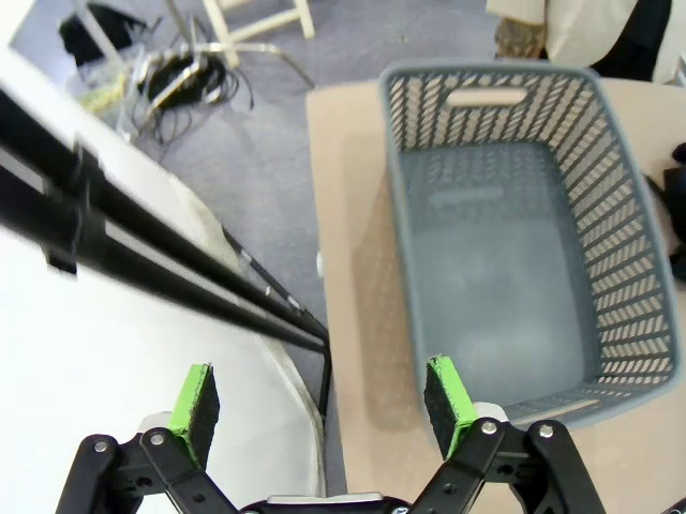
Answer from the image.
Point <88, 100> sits 1453 mm from the camera.
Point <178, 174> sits 1466 mm from the camera.
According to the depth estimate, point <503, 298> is 371 mm from the camera.
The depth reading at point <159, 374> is 599 mm.
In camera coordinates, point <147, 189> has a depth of 1104 mm.
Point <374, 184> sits 416 mm from the camera.
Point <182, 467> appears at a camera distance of 81 mm.
